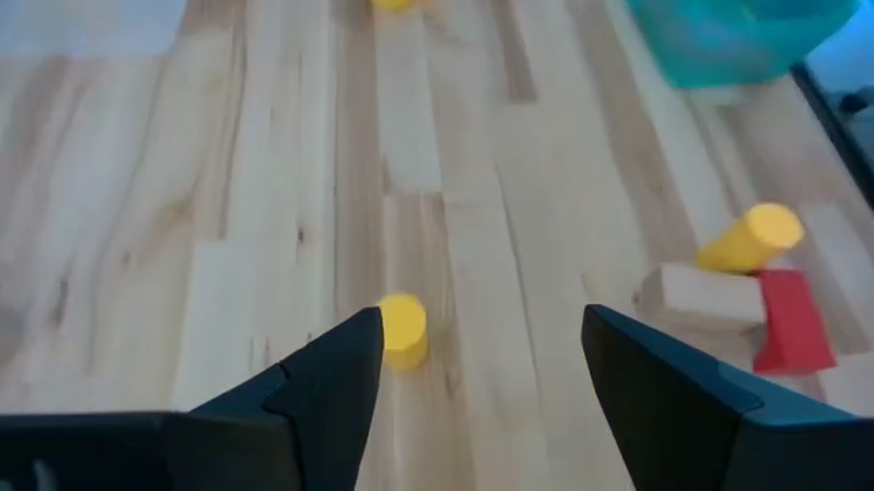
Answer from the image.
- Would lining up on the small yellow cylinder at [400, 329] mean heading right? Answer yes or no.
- no
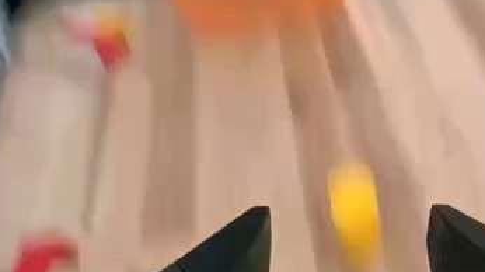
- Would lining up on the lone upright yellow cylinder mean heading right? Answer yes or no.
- yes
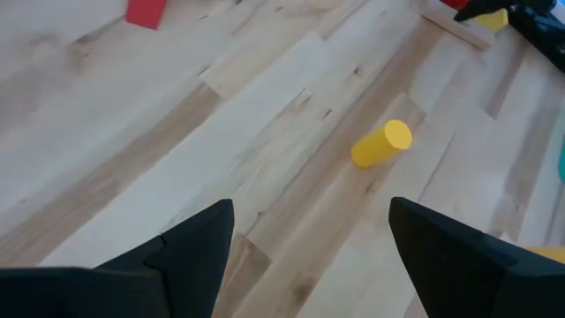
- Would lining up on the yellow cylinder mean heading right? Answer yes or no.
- yes
